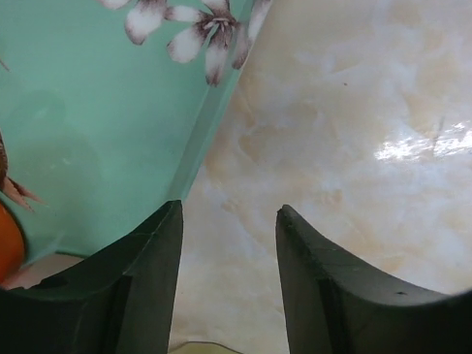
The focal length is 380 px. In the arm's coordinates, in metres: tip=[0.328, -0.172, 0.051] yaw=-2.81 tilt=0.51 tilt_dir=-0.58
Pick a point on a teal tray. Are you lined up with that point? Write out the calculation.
Teal tray: at (109, 107)
Spot straight below the gripper: (251, 175)
Offset right in the picture ≈ -0.067 m
Offset up in the picture ≈ 0.029 m
Picture right, in the arm's axes = (cos(yaw), sin(yaw)) = (cos(-2.81), sin(-2.81)) = (-0.946, -0.326)
Picture up, in the arm's axes = (-sin(yaw), cos(yaw)) = (0.326, -0.946)
Move = offset right × picture right + offset up × picture up = -0.067 × (-0.946, -0.326) + 0.029 × (0.326, -0.946) = (0.073, -0.006) m
New position = tip + move = (0.328, -0.172) + (0.073, -0.006) = (0.401, -0.178) m
Length of the move = √(0.073² + (-0.006)²) = 0.073 m
Lined up (within 0.02 m)? 0.073 ≥ 0.02, so no
